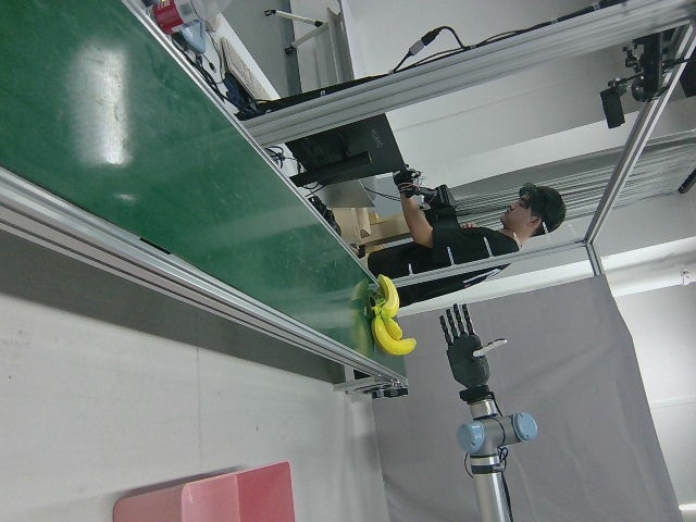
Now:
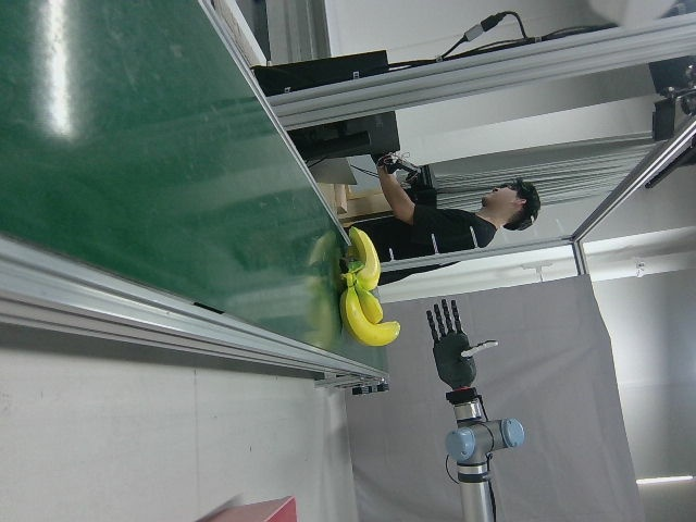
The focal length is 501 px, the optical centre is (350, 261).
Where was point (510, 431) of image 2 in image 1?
[521, 424]
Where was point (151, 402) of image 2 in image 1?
[154, 366]
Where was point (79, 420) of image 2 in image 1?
[88, 365]
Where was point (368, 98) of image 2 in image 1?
[335, 110]
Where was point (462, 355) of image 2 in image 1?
[474, 354]
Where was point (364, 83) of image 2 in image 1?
[331, 98]
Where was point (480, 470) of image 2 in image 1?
[491, 461]
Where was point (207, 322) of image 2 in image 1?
[154, 254]
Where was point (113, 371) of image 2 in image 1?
[119, 334]
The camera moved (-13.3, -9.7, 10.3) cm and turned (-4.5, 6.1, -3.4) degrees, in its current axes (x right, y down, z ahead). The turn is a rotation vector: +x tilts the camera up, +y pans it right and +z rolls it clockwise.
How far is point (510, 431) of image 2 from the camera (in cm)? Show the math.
Match in image 1: (521, 424)
Lens distortion: small
With the camera's turn undone = (521, 424) rotated by (4.5, -6.1, 3.4) degrees = (452, 385)
Shift in x = 452 - 510 = -58 px
Pixels from centre = 452 - 350 = 102 px
Depth = (focal length × move right - pixels from centre × move ahead) / shift = (501 × (-13.3) - 102 × 10.3) / (-58) = (-6663.3 - 1050.6) / (-58) = -7713.9 / (-58) = 133.0 cm
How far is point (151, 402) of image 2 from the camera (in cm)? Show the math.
Match in image 1: (154, 366)
Lens distortion: small
With the camera's turn undone = (154, 366) rotated by (4.5, -6.1, 3.4) degrees = (88, 316)
Shift in y = 316 - 402 = -86 px
Pixels from centre = 316 - 261 = 55 px
Depth = (focal length × move down - pixels from centre × move ahead) / shift = (501 × (-9.7) - 55 × 10.3) / (-86) = (-4859.7 - 566.5) / (-86) = -5426.2 / (-86) = 63.1 cm
